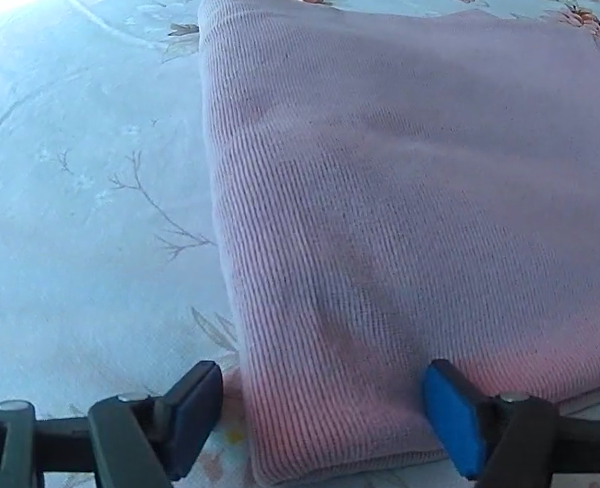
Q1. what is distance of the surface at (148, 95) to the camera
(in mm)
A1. About 258 mm

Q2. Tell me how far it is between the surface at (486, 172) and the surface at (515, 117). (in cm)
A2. About 5.5 cm

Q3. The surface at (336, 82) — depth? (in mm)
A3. About 212 mm

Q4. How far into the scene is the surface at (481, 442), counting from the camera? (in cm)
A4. About 9.8 cm

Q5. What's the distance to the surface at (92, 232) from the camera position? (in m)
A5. About 0.187 m

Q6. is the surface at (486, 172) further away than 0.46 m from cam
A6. No

